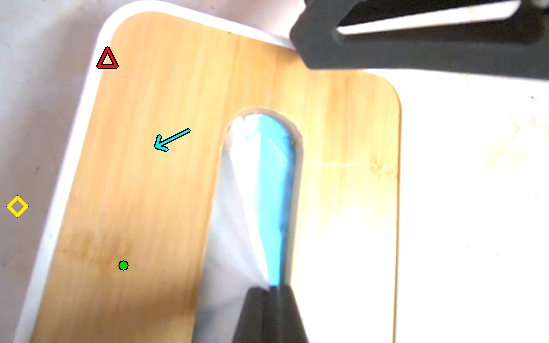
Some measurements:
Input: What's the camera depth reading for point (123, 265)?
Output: That's 92 millimetres.
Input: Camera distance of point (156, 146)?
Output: It's roughly 98 millimetres from the lens.
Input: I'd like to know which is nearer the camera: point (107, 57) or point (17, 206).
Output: The nearer one is point (107, 57).
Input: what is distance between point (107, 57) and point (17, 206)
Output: Best guess: 89 millimetres.
